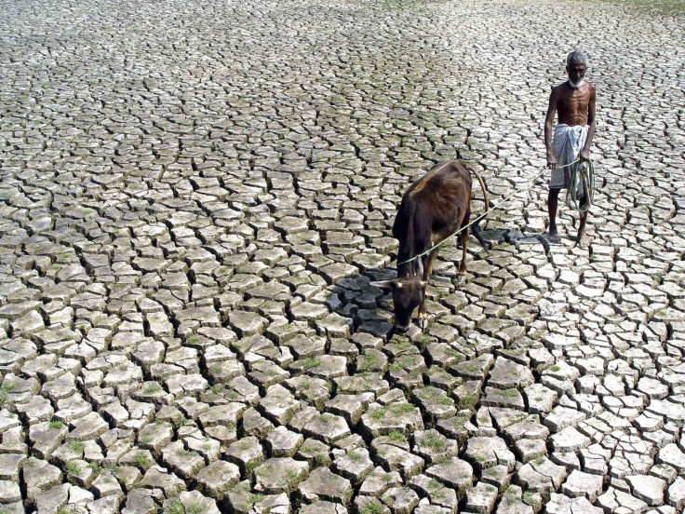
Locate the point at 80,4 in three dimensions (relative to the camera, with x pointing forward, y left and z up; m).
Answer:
(19.95, 7.12, 6.87)

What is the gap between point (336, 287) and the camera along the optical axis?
783 centimetres

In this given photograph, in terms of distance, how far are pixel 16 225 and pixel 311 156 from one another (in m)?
4.17

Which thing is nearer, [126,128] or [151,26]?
[126,128]

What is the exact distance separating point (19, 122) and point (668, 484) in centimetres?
1092

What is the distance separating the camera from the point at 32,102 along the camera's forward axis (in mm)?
12883

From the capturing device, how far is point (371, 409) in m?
6.15

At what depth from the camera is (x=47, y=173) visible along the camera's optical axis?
10.3 metres

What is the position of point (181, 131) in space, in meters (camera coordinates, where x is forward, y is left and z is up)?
(11.81, 2.60, 2.01)

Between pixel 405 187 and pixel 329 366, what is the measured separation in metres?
3.94

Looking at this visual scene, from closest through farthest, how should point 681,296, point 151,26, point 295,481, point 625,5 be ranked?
point 295,481 → point 681,296 → point 151,26 → point 625,5

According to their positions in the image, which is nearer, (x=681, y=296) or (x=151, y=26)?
(x=681, y=296)

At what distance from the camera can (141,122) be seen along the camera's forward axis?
478 inches

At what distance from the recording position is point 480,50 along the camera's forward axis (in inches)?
645

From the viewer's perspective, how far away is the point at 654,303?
7.56 metres

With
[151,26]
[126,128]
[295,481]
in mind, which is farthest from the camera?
[151,26]

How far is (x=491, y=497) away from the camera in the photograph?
529 cm

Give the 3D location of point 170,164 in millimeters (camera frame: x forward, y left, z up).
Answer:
(10664, 2495, 1345)

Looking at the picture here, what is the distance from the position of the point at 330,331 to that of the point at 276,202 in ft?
9.64

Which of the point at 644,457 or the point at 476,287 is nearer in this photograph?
the point at 644,457

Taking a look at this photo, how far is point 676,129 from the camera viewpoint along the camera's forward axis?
11953mm

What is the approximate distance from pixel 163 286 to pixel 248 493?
3.13m

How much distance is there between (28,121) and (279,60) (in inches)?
216
